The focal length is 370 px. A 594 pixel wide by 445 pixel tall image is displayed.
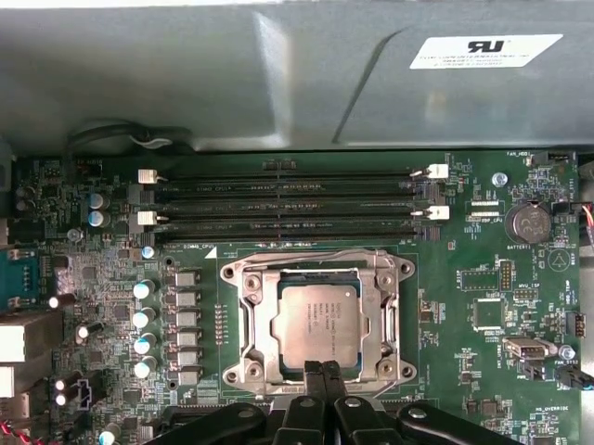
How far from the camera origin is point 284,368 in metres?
0.191

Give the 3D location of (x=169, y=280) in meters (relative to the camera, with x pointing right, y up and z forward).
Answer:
(-0.067, -0.028, 0.195)

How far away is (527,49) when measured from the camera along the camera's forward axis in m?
0.087

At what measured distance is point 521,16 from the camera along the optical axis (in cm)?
7.3

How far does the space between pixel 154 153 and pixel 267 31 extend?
0.132 meters

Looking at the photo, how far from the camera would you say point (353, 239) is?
194 mm

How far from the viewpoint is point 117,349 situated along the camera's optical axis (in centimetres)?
19.5

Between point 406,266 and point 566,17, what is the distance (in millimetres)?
139

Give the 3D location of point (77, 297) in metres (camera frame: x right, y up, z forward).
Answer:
(-0.117, -0.037, 0.195)

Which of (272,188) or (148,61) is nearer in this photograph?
(148,61)

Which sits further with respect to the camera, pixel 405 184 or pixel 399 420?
pixel 405 184

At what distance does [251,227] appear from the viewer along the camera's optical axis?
194 millimetres

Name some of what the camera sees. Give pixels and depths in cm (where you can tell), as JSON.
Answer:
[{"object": "coin battery", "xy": [531, 223], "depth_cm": 19.2}, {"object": "cpu cover", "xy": [262, 324], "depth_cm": 18.9}, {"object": "thin wire lever", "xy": [306, 255]}, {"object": "grey case wall", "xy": [279, 75], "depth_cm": 10.5}]

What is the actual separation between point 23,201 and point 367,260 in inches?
7.22

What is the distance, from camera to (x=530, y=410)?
0.198 meters

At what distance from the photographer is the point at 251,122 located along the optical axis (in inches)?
6.18

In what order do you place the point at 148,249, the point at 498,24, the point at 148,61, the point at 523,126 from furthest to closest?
the point at 148,249
the point at 523,126
the point at 148,61
the point at 498,24

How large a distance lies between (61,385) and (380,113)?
0.653 feet
